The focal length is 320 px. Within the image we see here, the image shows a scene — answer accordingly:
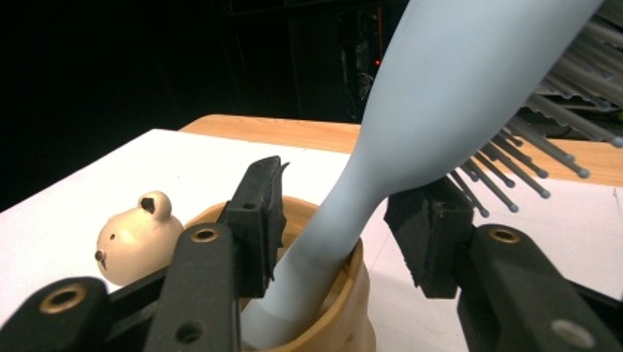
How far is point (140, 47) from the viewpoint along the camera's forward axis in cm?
106.7

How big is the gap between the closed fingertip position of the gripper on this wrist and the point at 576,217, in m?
0.171

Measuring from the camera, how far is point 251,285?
0.245 ft

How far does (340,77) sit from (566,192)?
1.423 metres

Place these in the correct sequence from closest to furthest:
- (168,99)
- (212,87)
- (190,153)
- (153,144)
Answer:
(190,153) → (153,144) → (168,99) → (212,87)

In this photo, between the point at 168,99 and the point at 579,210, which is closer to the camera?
the point at 579,210

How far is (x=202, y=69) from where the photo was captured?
126.4cm

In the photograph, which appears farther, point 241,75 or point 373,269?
point 241,75

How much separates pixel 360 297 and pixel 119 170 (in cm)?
37.4

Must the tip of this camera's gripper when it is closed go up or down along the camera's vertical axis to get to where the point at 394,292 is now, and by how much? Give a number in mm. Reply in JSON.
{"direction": "down", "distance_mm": 57}

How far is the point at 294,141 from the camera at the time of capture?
0.387 metres

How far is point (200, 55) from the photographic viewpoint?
1235mm

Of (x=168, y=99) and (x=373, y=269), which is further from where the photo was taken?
(x=168, y=99)

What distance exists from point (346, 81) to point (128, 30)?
0.964m

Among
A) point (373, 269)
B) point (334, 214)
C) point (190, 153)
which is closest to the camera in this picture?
point (334, 214)

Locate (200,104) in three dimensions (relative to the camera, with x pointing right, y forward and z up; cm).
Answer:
(-45.4, 131.2, 29.2)

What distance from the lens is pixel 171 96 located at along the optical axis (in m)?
1.196

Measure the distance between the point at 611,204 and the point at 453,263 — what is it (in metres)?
0.195

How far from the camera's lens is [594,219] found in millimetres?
187

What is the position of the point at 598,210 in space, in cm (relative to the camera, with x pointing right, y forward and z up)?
(17.4, 19.2, -2.1)

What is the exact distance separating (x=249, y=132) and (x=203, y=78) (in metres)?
0.970

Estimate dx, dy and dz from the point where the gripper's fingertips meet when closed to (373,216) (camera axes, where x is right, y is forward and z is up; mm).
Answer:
(36, 114, -22)

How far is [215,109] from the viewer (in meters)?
1.349

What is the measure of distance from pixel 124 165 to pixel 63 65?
2.456 ft

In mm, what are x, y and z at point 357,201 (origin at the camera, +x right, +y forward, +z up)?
(12, 79, -6)

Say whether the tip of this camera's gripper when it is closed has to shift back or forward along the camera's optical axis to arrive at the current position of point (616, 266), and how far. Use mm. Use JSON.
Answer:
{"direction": "forward", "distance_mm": 48}

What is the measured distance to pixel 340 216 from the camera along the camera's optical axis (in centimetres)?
8.3
